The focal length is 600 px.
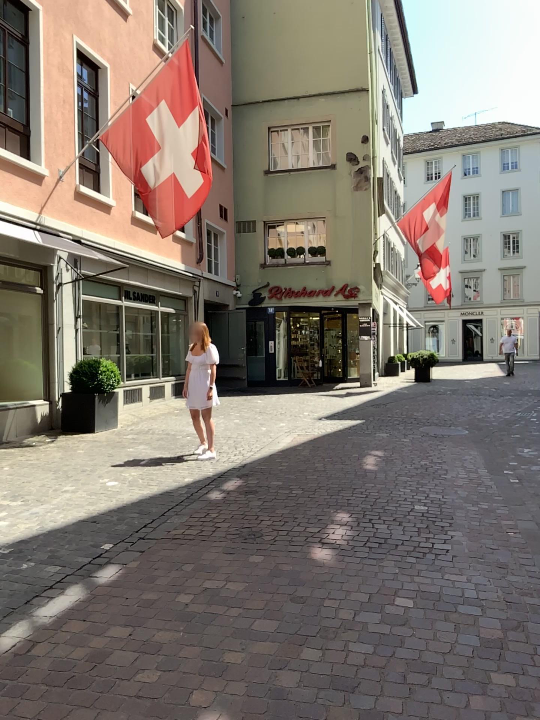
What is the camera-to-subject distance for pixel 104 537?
4.41 metres

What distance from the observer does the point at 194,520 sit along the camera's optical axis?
4680 millimetres

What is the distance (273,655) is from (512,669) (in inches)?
40.1

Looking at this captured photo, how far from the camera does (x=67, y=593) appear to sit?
134 inches

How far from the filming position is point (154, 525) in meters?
4.62

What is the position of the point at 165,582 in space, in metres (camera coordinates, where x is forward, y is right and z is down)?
(3.52, -0.61, 1.31)

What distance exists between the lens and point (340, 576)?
3.51 m

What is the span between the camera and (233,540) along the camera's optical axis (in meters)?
4.18

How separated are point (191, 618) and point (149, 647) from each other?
314 millimetres

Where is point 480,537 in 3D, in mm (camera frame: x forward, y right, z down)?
(4207, 1464, 1251)

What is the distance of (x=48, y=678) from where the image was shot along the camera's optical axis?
2.51m

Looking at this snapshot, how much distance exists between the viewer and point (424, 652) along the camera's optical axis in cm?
268

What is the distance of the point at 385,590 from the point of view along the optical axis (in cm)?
332

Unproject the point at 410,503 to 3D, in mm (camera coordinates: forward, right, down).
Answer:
(4906, 1135, 1185)
